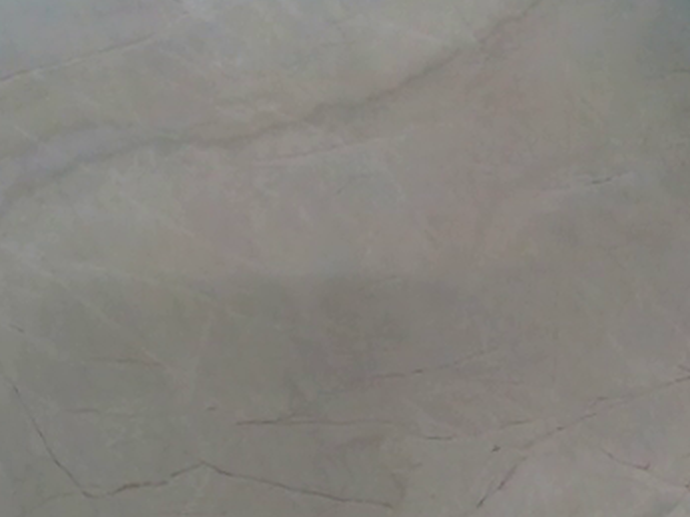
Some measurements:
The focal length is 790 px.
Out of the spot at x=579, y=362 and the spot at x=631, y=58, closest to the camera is the spot at x=579, y=362.
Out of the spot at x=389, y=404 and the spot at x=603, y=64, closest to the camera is the spot at x=389, y=404.
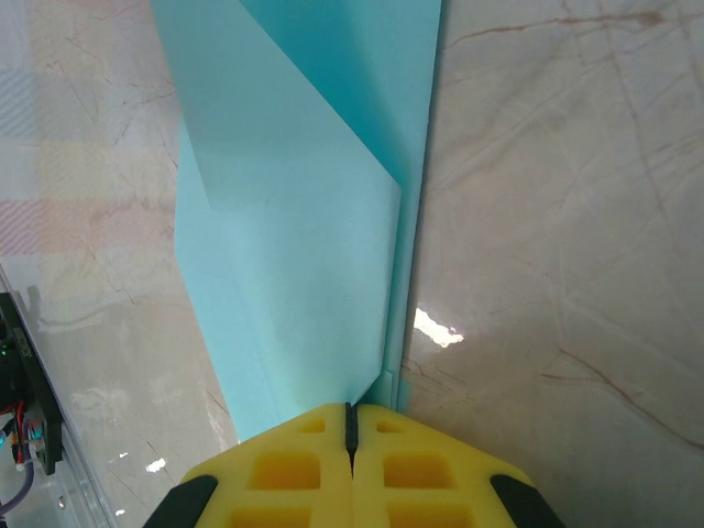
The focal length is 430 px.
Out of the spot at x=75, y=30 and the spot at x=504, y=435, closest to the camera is the spot at x=504, y=435.
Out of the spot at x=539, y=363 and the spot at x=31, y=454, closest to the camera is the spot at x=539, y=363.
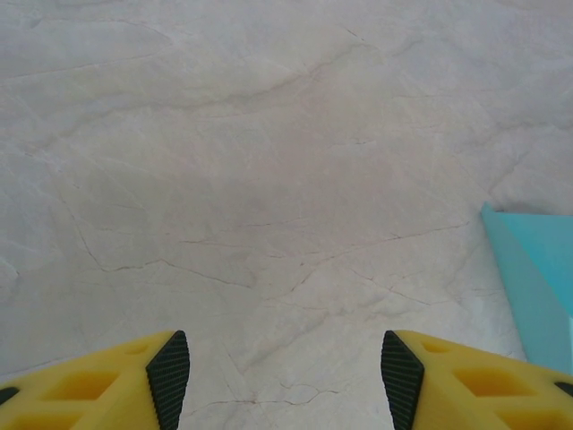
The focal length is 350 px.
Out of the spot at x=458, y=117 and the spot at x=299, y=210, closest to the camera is the spot at x=299, y=210.
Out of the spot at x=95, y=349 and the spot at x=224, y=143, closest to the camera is the spot at x=95, y=349.
